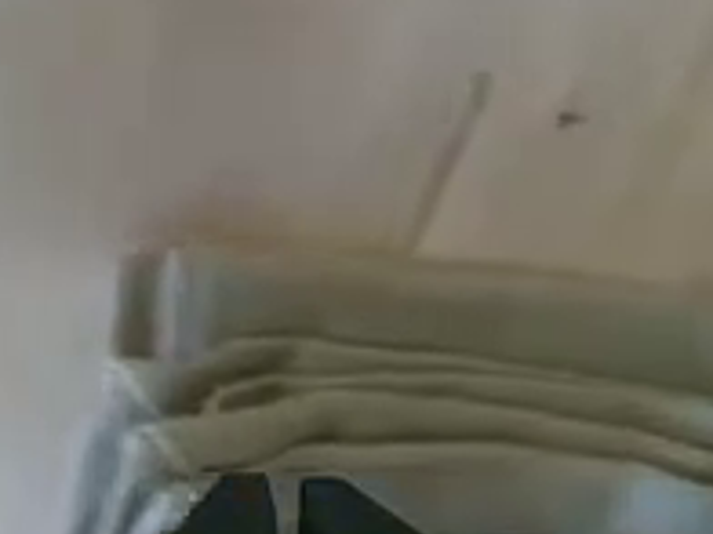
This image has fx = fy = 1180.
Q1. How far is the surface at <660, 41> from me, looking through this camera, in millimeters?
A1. Roughly 135mm

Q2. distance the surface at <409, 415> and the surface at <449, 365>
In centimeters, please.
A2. Roughly 0.8cm

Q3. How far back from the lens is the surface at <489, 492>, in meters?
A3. Roughly 0.140m

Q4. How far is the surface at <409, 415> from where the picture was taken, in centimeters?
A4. Roughly 13.6cm

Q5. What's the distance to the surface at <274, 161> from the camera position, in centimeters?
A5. Roughly 13.1cm

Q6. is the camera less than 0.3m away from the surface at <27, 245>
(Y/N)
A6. Y

